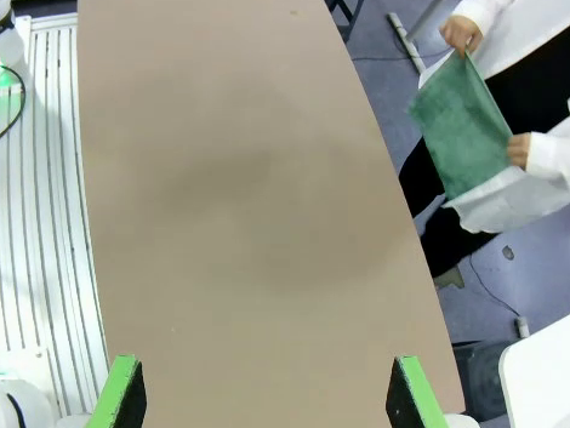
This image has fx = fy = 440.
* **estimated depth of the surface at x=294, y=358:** 67 centimeters
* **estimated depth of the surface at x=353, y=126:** 90 centimeters
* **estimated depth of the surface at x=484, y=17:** 83 centimeters
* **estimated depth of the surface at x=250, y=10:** 95 centimeters
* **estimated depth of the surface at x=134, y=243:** 66 centimeters
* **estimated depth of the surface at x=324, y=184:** 82 centimeters
